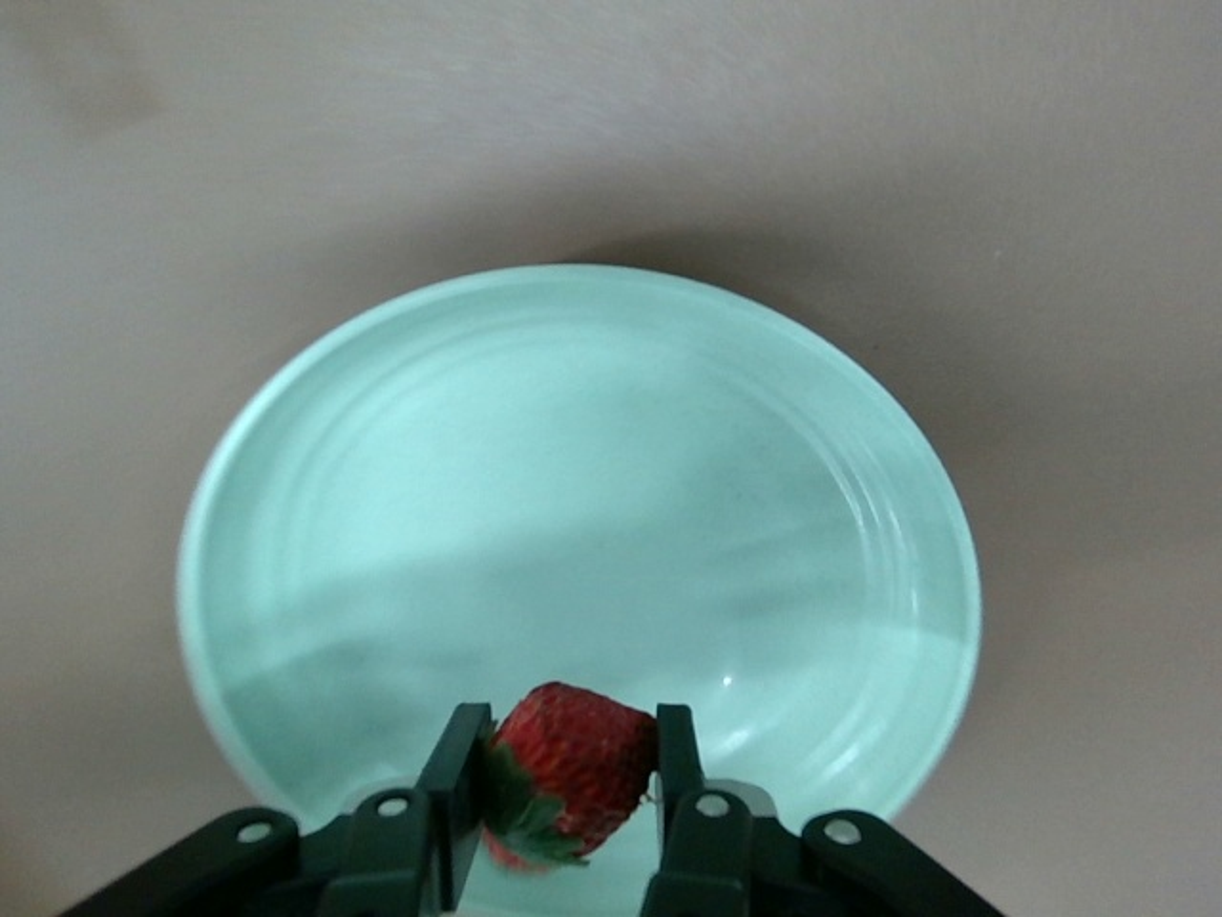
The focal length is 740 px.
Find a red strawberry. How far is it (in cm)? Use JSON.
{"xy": [569, 759], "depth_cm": 13.7}
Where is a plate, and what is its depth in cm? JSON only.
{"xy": [613, 482], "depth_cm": 19.1}
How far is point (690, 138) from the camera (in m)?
0.162
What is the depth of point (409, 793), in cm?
11.9
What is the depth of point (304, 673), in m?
0.203
